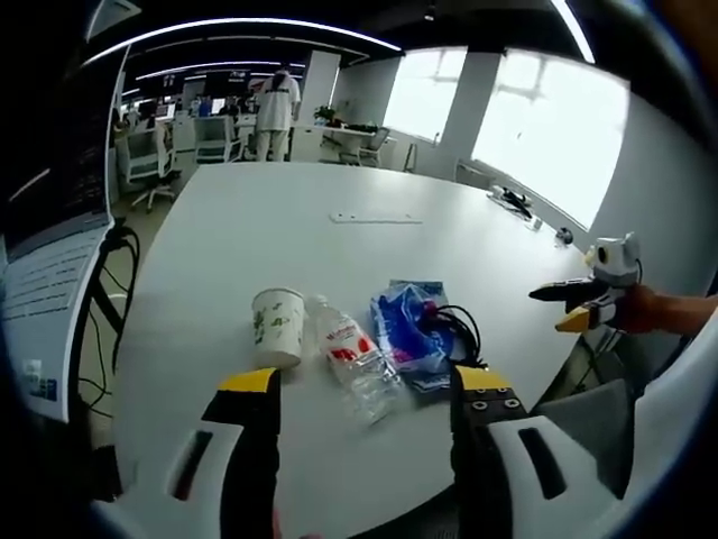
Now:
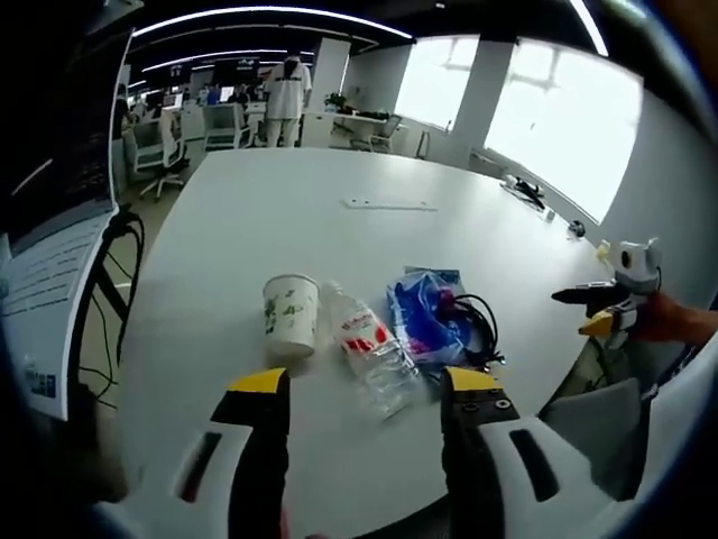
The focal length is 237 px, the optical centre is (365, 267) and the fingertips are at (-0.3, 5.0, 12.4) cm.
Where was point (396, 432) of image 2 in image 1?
[383, 438]
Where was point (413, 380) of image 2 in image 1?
[395, 387]
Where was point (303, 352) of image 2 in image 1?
[290, 361]
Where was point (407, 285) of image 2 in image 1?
[391, 298]
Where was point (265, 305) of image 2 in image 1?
[254, 318]
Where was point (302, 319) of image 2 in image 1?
[289, 330]
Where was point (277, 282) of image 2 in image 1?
[265, 295]
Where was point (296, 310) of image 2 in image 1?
[283, 322]
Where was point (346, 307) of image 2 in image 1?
[330, 318]
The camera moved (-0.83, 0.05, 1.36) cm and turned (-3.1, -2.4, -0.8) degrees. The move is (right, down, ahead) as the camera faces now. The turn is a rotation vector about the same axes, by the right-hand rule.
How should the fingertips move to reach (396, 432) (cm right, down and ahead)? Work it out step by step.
Same point in image 1: (383, 438)
Lens distortion: too large to triangulate
Estimated depth ≈ 20.8 cm
Right of the camera ≈ 3.3 cm
Down from the camera ≈ 17.8 cm
From the fingertips = (right, down, depth) − fingertips = (3.3, 17.8, 20.8) − (-0.3, 5.0, 12.4) = (3.6, 12.8, 8.4) cm
Between the fingers? no
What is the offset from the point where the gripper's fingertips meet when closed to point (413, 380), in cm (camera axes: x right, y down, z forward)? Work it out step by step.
Same point in image 1: (395, 387)
Lens distortion: small
Corrected for the turn = (395, 387) rotated by (3.1, 2.4, 0.8) degrees = (403, 372)
Shift in x = 403 − 413 = -10 px
Pixels from centre = 403 − 365 = 38 px
Depth = (focal length × move right − pixels from centre × move ahead) / shift = (237 × (-0.83) − 38 × 1.36) / (-10) = (-196.71 − 51.68) / (-10) = -248.39 / (-10) = 24.8 cm
Right of the camera ≈ 5.5 cm
Down from the camera ≈ 12.9 cm
From the fingertips = (right, down, depth) − fingertips = (5.5, 12.9, 24.8) − (-0.3, 5.0, 12.4) = (5.8, 7.9, 12.4) cm
Between the fingers? no
